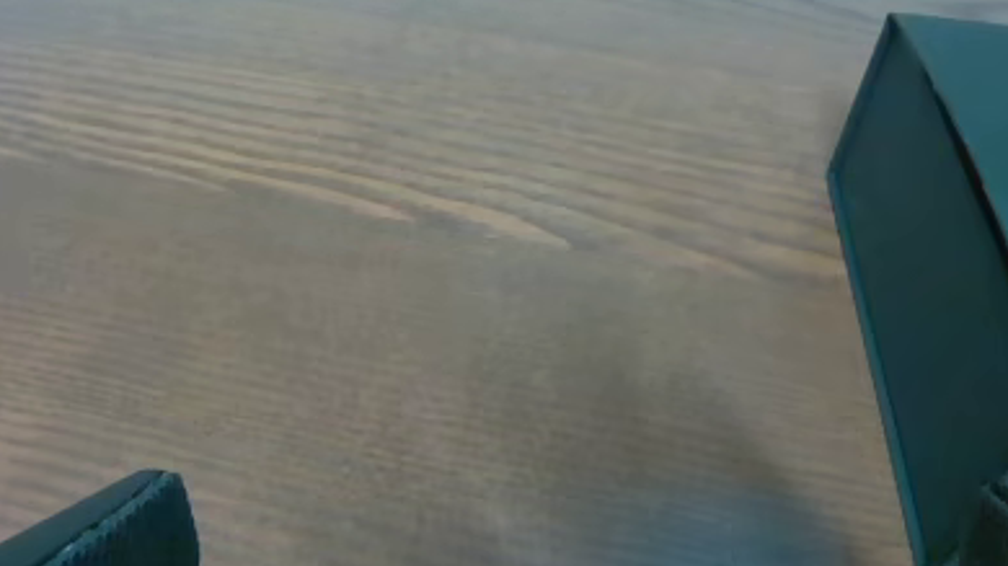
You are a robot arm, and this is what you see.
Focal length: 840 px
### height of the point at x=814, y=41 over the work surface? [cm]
0.0

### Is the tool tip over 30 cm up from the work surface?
no

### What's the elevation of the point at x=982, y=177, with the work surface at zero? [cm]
9.0

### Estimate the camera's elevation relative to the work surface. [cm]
23.3

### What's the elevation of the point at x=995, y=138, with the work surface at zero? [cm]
9.0

